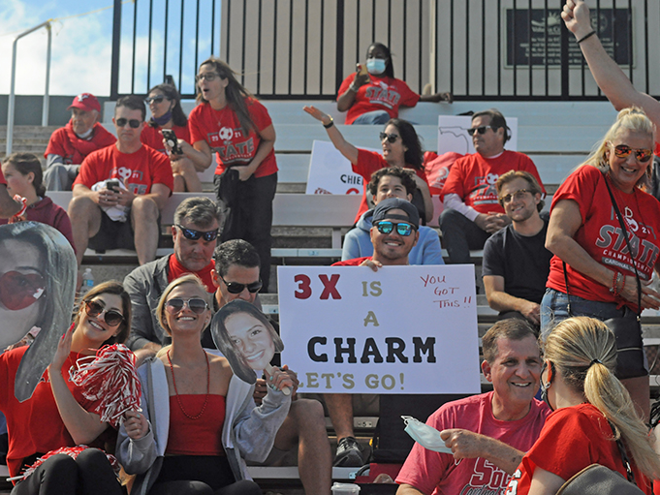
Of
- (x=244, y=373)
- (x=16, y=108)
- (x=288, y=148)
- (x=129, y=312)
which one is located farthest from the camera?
(x=16, y=108)

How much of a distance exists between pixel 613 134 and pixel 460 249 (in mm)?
3851

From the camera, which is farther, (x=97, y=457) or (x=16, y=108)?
(x=16, y=108)

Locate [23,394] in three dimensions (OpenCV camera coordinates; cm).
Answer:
(-68, 33, 377)

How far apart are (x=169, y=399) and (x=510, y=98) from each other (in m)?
14.0

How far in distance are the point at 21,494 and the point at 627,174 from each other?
278 centimetres

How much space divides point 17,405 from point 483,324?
4359 millimetres

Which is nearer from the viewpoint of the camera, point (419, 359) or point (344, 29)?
point (419, 359)

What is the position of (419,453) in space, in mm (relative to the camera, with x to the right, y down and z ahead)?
(303, 700, 5767)

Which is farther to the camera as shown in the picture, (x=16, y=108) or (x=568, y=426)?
(x=16, y=108)

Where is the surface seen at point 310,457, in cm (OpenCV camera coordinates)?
(-8, 85, 688)

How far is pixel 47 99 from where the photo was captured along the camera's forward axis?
19.4 metres

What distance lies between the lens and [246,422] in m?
6.54

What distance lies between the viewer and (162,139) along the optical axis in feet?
48.3

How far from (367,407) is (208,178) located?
7.28m

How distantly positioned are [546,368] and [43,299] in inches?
65.9

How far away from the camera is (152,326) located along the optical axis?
8.34m

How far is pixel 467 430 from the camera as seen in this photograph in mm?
5532

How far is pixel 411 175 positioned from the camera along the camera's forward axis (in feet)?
33.3

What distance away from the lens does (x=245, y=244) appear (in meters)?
7.69

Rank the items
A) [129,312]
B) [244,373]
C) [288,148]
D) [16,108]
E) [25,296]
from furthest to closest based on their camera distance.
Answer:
[16,108] → [288,148] → [129,312] → [244,373] → [25,296]

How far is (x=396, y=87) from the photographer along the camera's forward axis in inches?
681

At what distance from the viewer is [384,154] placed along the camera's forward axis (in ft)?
38.6
